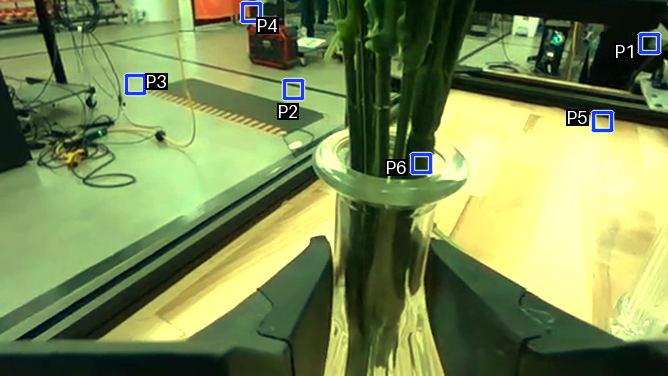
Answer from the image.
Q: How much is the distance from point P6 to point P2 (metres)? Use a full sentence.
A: The actual distance between point P6 and point P2 is close to 3.37 m.
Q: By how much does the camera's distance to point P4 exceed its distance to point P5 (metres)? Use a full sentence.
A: Compared with point P5, point P4 is farther from the lens by 4.86 m.
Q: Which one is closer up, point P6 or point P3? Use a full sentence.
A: In this photo, of point P6 and point P3, the one closer to the camera is point P6.
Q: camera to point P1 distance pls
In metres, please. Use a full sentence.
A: Looking through the camera, point P1 is about 0.77 m away.
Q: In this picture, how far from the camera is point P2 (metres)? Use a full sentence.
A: Point P2 is at a depth of 3.34 m.
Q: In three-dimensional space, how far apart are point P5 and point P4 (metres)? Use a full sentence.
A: The vector from point P5 to point P4 has a length of 5.54 m.
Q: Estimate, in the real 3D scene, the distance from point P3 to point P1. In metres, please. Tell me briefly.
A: Straight-line distance, point P3 to point P1: 3.41 m.
